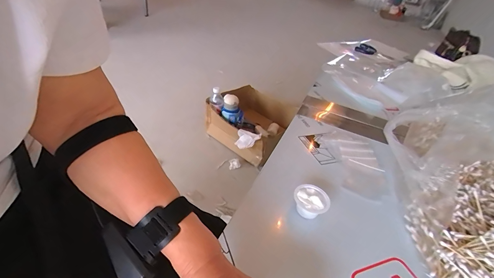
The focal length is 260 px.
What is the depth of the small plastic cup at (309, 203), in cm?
40.6
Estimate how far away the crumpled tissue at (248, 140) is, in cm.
111.9
